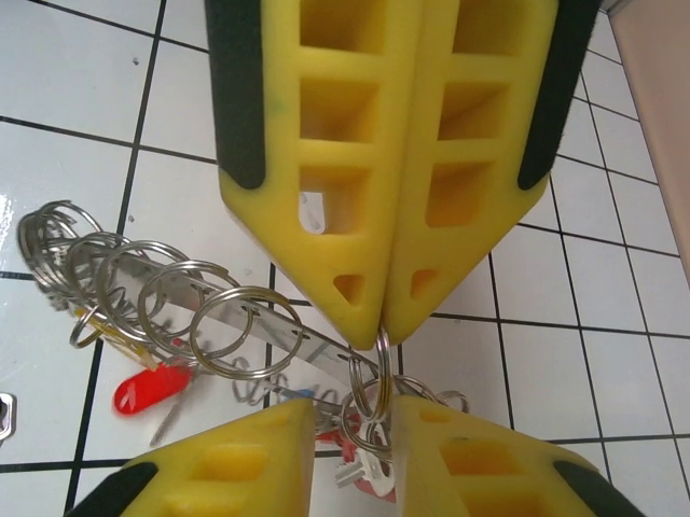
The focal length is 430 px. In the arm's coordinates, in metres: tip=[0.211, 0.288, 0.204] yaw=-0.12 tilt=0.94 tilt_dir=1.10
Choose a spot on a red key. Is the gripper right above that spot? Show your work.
Red key: at (149, 390)
Going straight down, the gripper lands at: (216, 432)
Error right in the image ≈ -0.041 m
Error up in the image ≈ 0.022 m
Image right, in the arm's axes = (cos(yaw), sin(yaw)) = (cos(-0.12), sin(-0.12)) = (0.993, -0.120)
Image up, in the arm's axes = (-sin(yaw), cos(yaw)) = (0.120, 0.993)
Move = error right × image right + error up × image up = -0.041 × (0.993, -0.120) + 0.022 × (0.120, 0.993) = (-0.038, 0.027) m
Target = tip + move = (0.211, 0.288) + (-0.038, 0.027) = (0.173, 0.315) m
Distance to move = √((-0.038)² + 0.027²) = 0.047 m
Lined up (within 0.02 m)? 0.047 ≥ 0.02, so no
